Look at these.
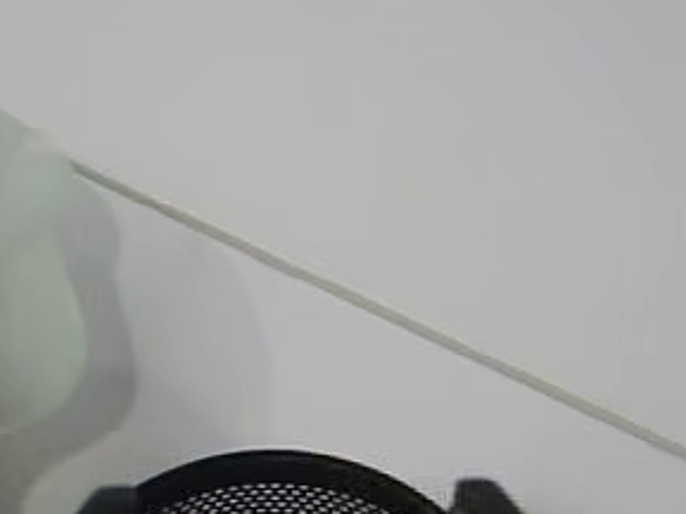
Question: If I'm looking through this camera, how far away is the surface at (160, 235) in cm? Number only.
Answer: 38.2

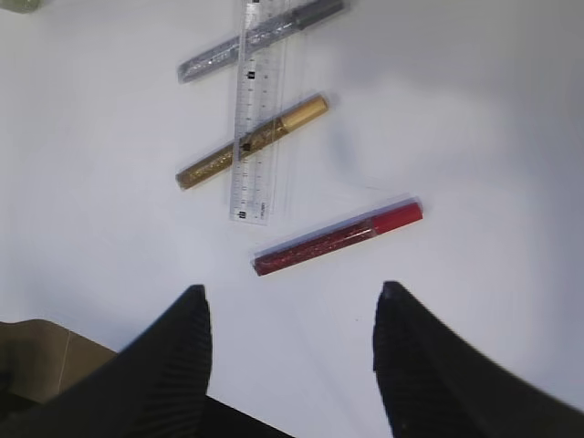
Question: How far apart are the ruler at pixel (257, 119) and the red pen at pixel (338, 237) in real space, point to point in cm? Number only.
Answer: 10.1

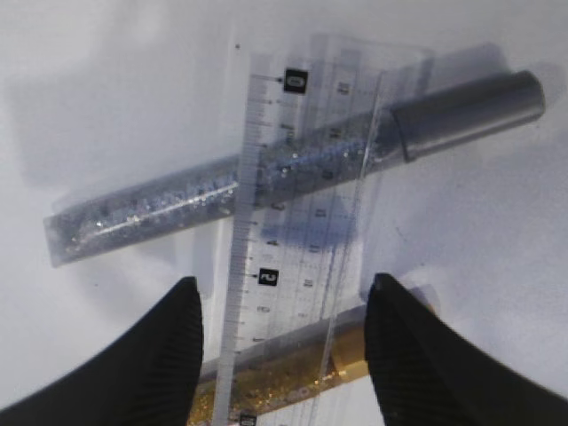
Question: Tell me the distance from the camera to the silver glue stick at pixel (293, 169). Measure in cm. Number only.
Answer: 10.6

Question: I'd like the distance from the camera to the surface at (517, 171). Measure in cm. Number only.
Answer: 11.6

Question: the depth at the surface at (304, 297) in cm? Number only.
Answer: 11.8

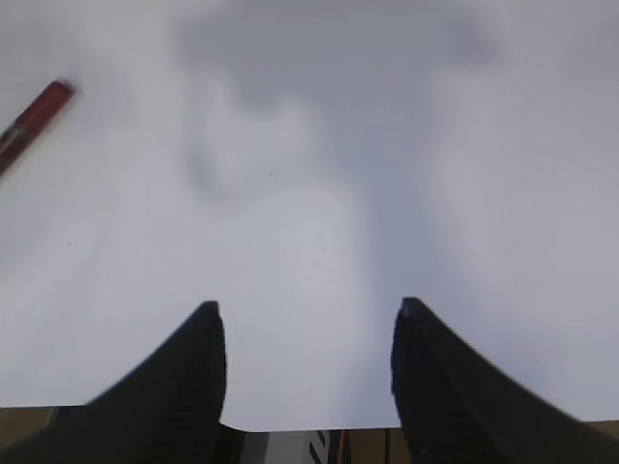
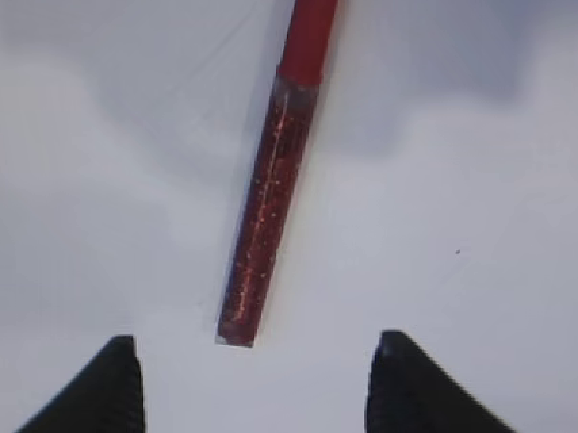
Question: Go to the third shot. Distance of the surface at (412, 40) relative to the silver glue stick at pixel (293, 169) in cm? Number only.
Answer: 4.2

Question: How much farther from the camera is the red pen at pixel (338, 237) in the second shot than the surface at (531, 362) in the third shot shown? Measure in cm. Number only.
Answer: 17.7

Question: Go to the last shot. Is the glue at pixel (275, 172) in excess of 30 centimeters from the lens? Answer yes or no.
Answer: no

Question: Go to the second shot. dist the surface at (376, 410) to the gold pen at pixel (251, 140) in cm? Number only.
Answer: 22.1

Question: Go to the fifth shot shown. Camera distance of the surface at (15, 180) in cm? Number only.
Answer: 24.4

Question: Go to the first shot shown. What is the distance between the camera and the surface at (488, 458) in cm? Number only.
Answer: 32.9

